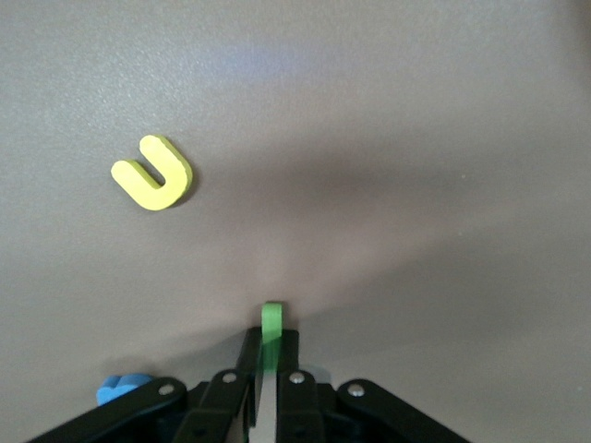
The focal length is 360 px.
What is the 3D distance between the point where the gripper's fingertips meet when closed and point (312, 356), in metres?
0.018

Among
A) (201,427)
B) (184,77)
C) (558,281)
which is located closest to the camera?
(201,427)

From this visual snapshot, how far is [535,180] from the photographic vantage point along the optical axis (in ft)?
0.483

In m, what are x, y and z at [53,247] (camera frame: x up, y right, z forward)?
(-0.010, -0.099, 0.143)

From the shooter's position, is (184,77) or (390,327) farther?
(390,327)

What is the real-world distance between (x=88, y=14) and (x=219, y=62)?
0.157ft

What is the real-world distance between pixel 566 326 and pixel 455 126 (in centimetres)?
10.9

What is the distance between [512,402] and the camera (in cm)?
17.2

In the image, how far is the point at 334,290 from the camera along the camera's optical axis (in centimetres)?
15.4

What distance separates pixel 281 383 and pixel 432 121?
0.112 meters

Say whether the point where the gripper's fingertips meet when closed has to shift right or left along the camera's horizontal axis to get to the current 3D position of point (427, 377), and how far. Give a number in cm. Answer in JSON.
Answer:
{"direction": "right", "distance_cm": 7.1}

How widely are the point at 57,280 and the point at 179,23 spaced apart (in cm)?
11.2

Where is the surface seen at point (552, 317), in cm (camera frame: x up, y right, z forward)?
(-4.4, 11.7, 16.3)

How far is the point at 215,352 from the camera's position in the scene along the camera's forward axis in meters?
0.157

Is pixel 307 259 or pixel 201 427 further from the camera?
pixel 307 259

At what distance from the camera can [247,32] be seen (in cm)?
12.9

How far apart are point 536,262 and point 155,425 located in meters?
0.161

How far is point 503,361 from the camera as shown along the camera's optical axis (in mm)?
167

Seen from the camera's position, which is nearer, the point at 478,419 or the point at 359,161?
the point at 359,161

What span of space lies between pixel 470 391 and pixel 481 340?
2.8 cm

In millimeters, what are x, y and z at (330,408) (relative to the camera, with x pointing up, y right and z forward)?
(-57, 10, 110)

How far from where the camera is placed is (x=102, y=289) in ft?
0.485

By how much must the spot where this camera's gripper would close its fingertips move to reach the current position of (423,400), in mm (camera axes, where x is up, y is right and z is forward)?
(-25, 71, 5)

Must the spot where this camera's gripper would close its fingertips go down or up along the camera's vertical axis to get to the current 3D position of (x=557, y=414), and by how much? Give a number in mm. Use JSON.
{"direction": "down", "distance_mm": 35}

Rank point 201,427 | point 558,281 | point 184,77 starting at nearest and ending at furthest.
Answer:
point 201,427
point 184,77
point 558,281

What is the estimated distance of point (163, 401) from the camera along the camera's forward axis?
0.104m

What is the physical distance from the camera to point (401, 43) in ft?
0.435
